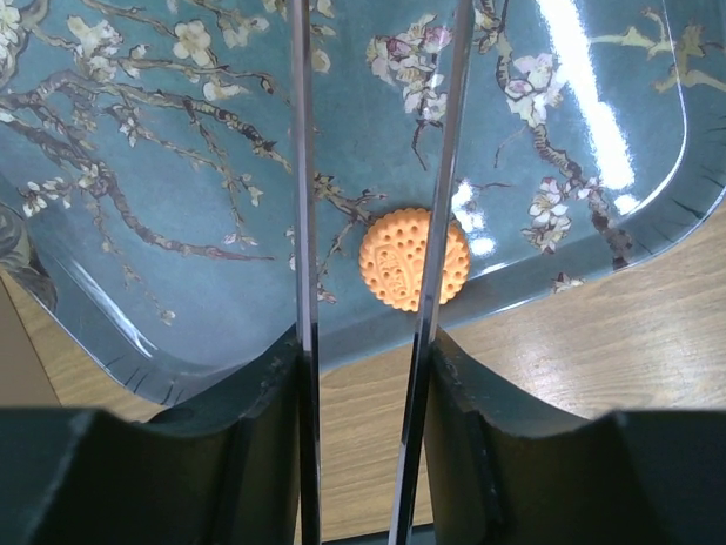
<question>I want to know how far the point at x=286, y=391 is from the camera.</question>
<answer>96 mm.</answer>
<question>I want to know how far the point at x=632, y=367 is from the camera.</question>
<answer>230 mm.</answer>
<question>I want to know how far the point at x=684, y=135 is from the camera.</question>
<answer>171 mm.</answer>
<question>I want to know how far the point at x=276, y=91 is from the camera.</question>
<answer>179 mm.</answer>
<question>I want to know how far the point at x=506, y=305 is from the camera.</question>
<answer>199 mm.</answer>
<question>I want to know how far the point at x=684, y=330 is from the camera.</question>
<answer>216 mm.</answer>
